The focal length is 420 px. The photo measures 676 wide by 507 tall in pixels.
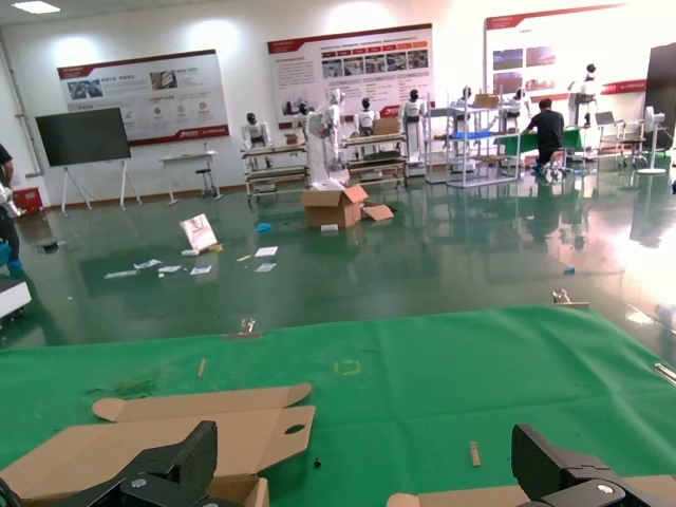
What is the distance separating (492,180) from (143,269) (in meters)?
4.870

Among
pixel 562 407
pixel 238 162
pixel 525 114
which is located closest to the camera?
pixel 562 407

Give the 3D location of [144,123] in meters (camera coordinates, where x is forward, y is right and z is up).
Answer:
(6.219, -2.967, 2.014)

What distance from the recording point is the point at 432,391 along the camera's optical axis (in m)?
0.550

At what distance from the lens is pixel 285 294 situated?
284.2 centimetres

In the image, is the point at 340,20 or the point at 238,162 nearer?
the point at 340,20

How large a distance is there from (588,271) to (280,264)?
7.486 ft

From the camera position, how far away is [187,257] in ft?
12.590

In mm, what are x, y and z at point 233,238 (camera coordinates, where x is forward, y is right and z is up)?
(4315, -1107, 187)

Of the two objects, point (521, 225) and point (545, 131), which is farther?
point (545, 131)

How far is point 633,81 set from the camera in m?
5.876

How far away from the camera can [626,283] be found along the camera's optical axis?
2599mm

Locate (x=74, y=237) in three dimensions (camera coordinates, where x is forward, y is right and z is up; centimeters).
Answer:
(493.9, -320.1, 22.9)

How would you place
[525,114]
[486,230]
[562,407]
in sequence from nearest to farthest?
[562,407] → [486,230] → [525,114]

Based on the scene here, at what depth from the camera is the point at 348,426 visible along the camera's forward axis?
1.650 ft

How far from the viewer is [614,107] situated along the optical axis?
5.995 m

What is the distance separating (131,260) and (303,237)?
1627 millimetres

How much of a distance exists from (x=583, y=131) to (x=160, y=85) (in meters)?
6.193

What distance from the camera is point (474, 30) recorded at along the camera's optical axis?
6.024 metres

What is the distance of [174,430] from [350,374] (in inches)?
9.59

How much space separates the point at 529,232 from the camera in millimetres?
3719

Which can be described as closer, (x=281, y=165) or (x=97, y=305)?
(x=97, y=305)

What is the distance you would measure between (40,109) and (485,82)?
256.76 inches
